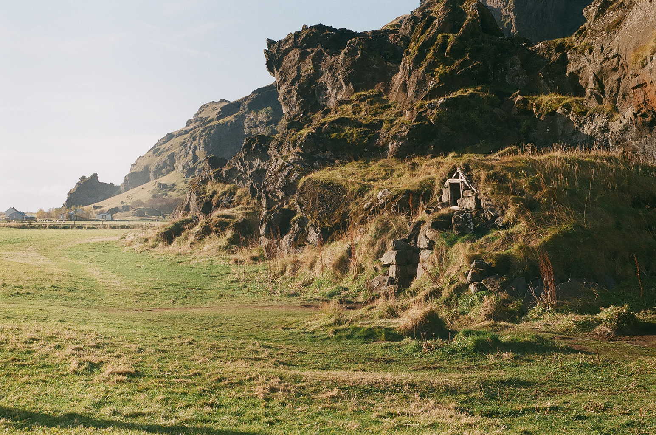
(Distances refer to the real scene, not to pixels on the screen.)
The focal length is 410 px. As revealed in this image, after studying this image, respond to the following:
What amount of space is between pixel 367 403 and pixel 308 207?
23.4m

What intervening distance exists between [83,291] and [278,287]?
416 inches

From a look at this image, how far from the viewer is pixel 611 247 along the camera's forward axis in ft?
53.9

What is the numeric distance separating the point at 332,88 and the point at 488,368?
1673 inches

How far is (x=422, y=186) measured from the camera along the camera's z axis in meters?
24.8

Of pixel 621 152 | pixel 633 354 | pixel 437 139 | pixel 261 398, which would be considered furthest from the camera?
pixel 437 139

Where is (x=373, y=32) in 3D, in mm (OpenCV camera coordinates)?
(5912, -23786, 52781)

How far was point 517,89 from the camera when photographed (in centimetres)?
3303

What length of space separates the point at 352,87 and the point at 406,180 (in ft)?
74.5

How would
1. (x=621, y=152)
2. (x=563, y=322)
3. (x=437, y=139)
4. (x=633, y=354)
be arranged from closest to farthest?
(x=633, y=354) < (x=563, y=322) < (x=621, y=152) < (x=437, y=139)

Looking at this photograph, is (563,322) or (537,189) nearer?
(563,322)

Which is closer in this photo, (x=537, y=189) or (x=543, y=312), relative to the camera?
(x=543, y=312)

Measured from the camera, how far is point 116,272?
29.3m

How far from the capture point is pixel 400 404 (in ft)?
28.7

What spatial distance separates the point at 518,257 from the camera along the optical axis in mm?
16641

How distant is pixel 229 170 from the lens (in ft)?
173

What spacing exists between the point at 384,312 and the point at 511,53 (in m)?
28.4

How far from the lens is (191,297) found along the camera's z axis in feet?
73.3

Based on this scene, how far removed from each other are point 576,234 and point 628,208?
12.4ft

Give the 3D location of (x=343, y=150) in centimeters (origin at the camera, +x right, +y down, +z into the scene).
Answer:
(140, -601, 3653)

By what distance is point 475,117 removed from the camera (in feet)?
102

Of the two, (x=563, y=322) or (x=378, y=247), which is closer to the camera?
(x=563, y=322)

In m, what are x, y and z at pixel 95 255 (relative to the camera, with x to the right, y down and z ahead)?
(-22.56, 3.64, 39.69)
